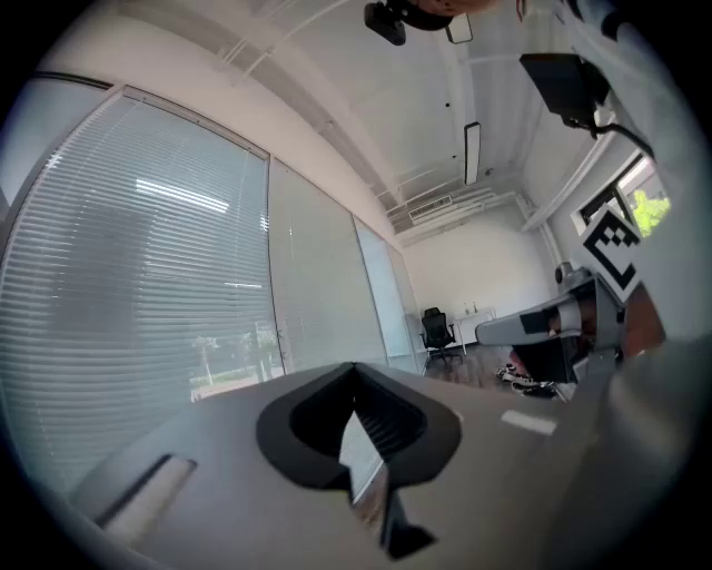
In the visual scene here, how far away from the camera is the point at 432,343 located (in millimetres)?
2533

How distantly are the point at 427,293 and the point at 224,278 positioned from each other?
10.072ft

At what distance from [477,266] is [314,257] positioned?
116.84 inches

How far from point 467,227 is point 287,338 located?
3515mm

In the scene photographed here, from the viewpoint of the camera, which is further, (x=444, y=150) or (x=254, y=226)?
(x=444, y=150)

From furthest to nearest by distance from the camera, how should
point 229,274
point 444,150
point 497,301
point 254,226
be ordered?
1. point 497,301
2. point 444,150
3. point 254,226
4. point 229,274

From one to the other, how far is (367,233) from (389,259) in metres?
0.596

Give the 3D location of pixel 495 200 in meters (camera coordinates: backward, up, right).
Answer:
(-2.239, 1.448, 2.467)

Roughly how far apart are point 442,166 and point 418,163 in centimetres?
43.3

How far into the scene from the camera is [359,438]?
2.432 feet

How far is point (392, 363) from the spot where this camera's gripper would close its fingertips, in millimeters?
1472

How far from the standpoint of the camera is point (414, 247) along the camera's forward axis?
3231mm

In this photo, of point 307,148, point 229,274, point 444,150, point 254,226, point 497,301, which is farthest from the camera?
point 497,301

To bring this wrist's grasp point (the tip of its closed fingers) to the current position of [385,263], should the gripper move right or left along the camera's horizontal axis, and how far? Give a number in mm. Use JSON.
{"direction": "right", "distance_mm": 381}

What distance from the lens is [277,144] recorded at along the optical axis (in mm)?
918

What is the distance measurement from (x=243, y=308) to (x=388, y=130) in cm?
233.4

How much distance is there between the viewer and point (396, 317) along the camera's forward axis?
1825mm

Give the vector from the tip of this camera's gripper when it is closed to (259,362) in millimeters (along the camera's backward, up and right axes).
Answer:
(-403, -224, -340)

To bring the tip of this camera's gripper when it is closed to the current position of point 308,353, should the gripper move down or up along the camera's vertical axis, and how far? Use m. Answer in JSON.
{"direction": "down", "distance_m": 0.261}

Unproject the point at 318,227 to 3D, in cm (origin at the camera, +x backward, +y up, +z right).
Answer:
(-107.3, 37.4, -23.6)

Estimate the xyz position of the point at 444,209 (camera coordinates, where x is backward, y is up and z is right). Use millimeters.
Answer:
(-2563, 1280, 1560)

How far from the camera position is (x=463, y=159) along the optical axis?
1.988 metres

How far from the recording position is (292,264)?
31.08 inches

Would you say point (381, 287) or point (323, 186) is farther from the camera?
point (381, 287)

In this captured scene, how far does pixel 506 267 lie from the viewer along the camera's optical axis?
2.357 metres

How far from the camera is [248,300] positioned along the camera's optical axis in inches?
21.82

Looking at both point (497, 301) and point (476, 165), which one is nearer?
point (476, 165)
